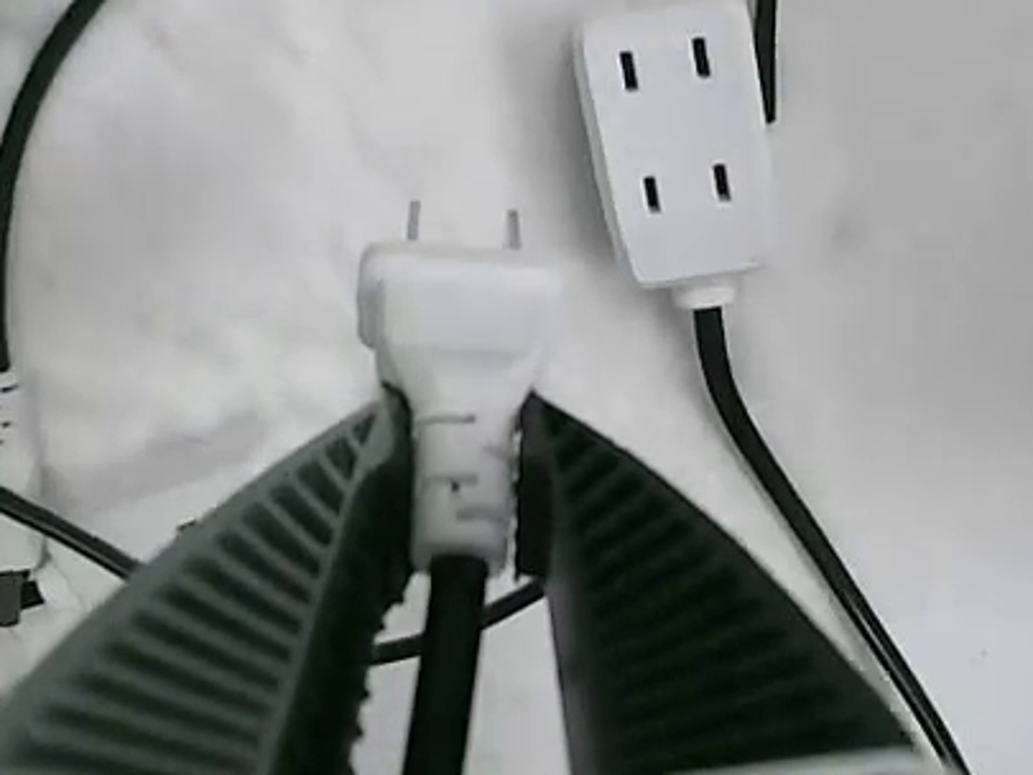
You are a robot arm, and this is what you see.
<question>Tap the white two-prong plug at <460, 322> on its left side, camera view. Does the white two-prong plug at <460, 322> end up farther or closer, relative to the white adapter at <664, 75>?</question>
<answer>Closer.</answer>
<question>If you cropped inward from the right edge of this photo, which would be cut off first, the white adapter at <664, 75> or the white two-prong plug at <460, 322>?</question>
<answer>The white adapter.</answer>
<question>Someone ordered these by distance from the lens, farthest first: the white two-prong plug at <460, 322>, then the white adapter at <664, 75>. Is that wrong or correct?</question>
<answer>Wrong.</answer>
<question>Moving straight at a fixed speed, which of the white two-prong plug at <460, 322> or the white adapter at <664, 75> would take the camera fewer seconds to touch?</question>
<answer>The white two-prong plug.</answer>
